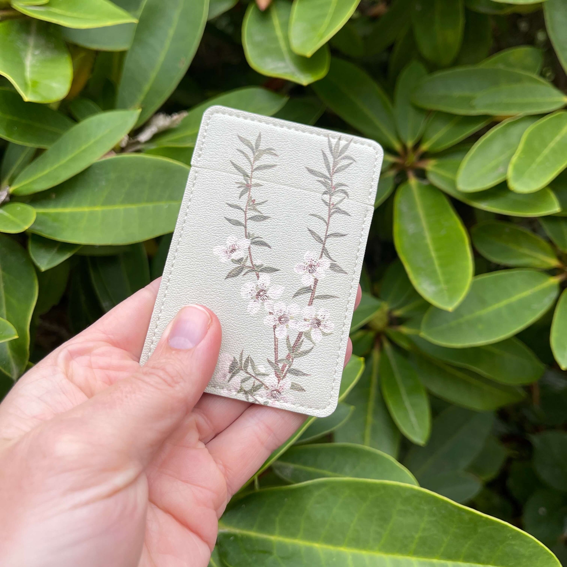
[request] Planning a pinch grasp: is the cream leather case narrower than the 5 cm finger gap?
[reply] no
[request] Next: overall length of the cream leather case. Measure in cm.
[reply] approx. 9.3 cm
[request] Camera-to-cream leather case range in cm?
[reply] approx. 21.8 cm
